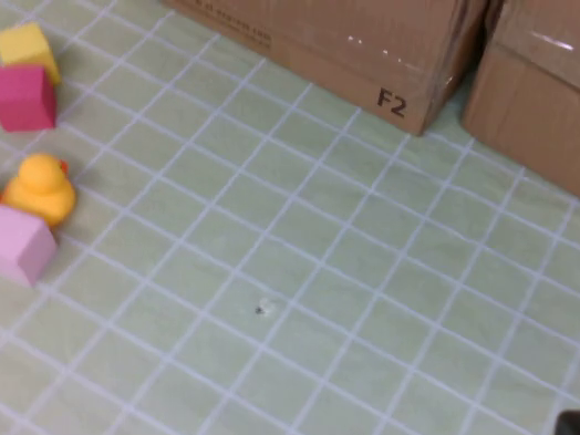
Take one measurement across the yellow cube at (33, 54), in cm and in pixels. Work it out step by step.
Physical size ≈ 3.3 cm
Endpoints: (8, 64), (50, 49)
Size in pixels = √((50 − 8)² + (64 − 49)²) = 45 px
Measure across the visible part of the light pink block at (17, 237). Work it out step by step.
Physical size ≈ 4.5 cm
Endpoints: (4, 276), (26, 213)
Size in pixels = √((26 − 4)² + (276 − 213)²) = 67 px
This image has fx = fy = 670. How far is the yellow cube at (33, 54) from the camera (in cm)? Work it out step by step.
Distance = focal length × physical size ÷ size in pixels = 670 × 3.3 ÷ 45 = 49.1 cm
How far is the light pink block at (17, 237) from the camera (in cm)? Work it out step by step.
Distance = focal length × physical size ÷ size in pixels = 670 × 4.5 ÷ 67 = 45.0 cm
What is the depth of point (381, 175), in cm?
53.5
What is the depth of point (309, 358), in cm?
45.2
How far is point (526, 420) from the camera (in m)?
0.449
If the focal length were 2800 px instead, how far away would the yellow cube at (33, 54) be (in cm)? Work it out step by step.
Distance = focal length × physical size ÷ size in pixels = 2800 × 3.3 ÷ 45 = 205.3 cm
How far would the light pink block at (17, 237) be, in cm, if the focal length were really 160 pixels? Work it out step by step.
Distance = focal length × physical size ÷ size in pixels = 160 × 4.5 ÷ 67 = 10.7 cm
